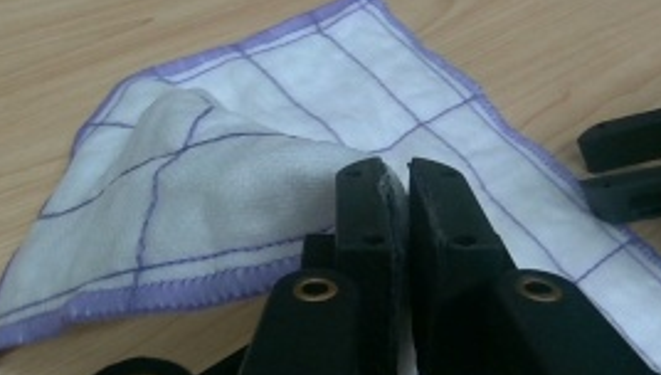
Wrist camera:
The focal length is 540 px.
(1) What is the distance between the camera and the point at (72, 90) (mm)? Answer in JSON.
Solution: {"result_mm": 245}
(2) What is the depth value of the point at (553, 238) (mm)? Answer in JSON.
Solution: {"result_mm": 224}
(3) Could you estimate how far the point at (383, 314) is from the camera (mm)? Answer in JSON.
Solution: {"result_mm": 79}
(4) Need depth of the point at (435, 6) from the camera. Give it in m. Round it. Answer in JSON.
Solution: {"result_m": 0.32}
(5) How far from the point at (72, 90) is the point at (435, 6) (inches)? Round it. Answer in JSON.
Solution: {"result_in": 8}
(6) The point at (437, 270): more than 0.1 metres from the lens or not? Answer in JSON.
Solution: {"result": false}
